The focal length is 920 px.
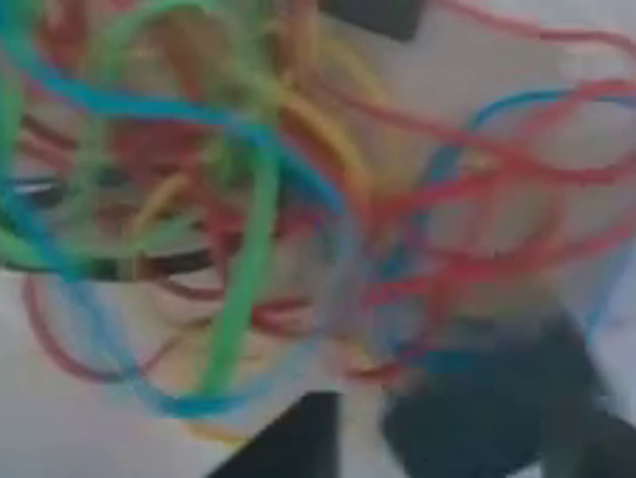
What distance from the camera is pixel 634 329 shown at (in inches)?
7.37

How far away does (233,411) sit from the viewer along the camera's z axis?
0.209 meters

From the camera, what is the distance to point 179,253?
17.5 centimetres

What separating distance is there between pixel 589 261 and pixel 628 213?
0.041 feet

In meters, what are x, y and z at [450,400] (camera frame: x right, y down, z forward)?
(0.026, 0.031, 0.177)

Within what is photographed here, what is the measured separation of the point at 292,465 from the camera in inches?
3.06

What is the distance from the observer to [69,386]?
21.6 centimetres

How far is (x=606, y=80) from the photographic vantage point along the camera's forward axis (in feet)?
0.581

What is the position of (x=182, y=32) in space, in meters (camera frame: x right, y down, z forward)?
(-0.024, -0.037, 0.168)

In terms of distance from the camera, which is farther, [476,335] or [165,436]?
[165,436]

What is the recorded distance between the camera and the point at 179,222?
0.172 meters

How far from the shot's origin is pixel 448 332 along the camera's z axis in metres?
0.185

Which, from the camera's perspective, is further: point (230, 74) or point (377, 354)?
point (377, 354)

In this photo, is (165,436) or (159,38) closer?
(159,38)

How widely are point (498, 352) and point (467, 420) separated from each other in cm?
1.5

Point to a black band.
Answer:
(487, 414)

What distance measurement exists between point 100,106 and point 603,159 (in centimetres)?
9.7
